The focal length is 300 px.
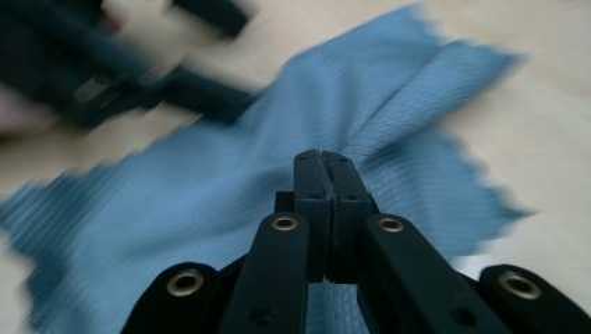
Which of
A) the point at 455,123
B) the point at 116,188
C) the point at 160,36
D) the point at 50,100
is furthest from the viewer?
the point at 160,36

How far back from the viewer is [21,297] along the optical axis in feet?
0.328

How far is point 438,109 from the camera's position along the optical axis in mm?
127

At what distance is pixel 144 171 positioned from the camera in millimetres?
123

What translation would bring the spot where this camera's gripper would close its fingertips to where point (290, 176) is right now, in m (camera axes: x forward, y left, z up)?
(0.009, 0.011, 0.003)

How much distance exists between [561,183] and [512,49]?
0.279 feet

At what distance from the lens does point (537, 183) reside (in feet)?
0.456

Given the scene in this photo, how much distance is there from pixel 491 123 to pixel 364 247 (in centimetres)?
12.5

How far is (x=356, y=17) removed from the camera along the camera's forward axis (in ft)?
0.622

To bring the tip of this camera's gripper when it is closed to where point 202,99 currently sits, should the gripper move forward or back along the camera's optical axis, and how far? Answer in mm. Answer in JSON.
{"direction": "forward", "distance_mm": 19}

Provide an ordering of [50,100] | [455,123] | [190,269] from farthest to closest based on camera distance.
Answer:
[455,123], [50,100], [190,269]

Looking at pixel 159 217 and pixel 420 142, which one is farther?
pixel 420 142

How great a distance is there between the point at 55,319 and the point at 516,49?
0.250 meters

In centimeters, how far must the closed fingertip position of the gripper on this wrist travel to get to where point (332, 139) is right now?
3.0

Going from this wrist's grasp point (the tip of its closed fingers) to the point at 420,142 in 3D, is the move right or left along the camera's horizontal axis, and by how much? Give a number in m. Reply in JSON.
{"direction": "right", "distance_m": 0.048}

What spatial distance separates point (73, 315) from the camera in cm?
9.6

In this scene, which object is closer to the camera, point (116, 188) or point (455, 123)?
point (116, 188)

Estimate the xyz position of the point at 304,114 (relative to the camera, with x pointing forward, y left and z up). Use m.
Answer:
(0.141, -0.004, 0.024)

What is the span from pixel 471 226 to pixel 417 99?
54 mm

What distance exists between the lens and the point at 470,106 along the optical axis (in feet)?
0.520

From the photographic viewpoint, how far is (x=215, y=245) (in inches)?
4.24

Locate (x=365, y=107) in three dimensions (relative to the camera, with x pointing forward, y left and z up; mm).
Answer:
(142, -33, 28)

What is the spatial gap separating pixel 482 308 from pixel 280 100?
12.0 cm

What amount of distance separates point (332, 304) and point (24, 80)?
114mm

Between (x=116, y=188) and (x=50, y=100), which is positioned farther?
(x=116, y=188)

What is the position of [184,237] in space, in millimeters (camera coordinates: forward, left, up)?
(106, 39, -25)

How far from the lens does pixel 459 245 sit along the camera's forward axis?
11.0cm
